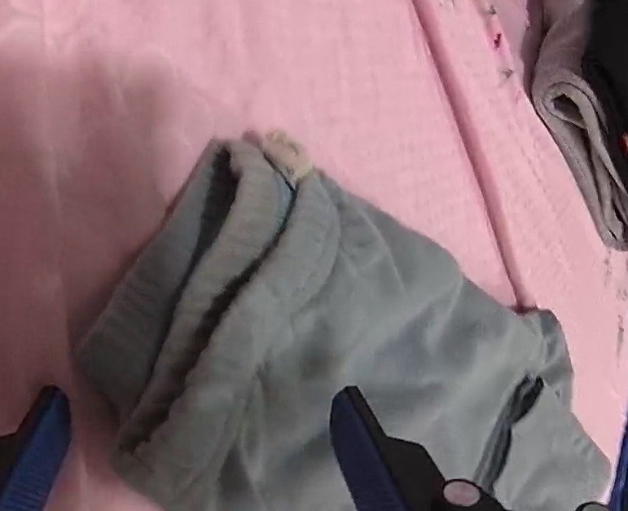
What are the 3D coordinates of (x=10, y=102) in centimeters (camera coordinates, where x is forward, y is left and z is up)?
(11.3, 8.0, 4.3)

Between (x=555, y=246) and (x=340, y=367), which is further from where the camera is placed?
(x=555, y=246)

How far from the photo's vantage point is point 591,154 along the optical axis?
15.24 inches

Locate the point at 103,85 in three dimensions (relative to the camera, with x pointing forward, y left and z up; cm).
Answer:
(13.5, 6.1, 5.2)

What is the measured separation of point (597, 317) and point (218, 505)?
450 millimetres

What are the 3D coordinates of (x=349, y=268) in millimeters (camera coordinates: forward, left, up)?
(153, -11, -4)

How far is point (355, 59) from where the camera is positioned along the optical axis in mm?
217

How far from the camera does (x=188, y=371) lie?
4.64 inches

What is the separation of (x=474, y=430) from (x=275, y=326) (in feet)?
0.525

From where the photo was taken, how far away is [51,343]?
0.115 m

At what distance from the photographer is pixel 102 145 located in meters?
0.133

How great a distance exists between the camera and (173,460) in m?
0.107

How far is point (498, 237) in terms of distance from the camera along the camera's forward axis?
29.3 cm

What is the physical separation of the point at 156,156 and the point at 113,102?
0.021 metres

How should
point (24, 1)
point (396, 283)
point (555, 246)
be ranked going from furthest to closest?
1. point (555, 246)
2. point (396, 283)
3. point (24, 1)

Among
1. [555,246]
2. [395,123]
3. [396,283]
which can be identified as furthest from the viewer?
[555,246]

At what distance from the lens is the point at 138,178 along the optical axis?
0.140 m

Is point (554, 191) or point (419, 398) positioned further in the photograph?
point (554, 191)

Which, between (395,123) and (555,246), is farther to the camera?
(555,246)

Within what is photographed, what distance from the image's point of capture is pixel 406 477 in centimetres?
8.6

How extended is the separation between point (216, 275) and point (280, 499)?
6.9 centimetres

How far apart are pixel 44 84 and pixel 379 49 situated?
0.534 feet

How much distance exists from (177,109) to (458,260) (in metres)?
0.168
